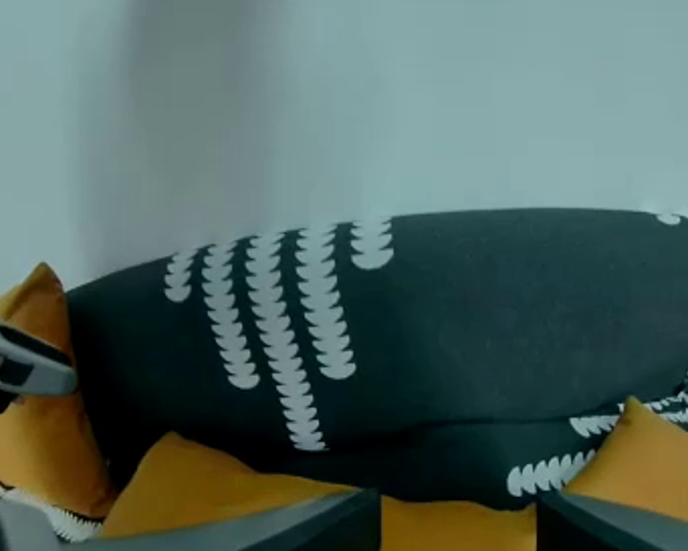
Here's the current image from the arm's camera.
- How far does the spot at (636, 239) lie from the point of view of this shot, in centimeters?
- Approximately 25.7 centimeters.
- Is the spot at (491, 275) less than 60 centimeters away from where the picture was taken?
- Yep
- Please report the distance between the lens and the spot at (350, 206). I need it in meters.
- The camera is 0.387 meters from the spot at (350, 206).
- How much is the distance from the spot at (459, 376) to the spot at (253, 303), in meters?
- Around 0.259 meters.
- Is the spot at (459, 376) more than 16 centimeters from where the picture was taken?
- Yep
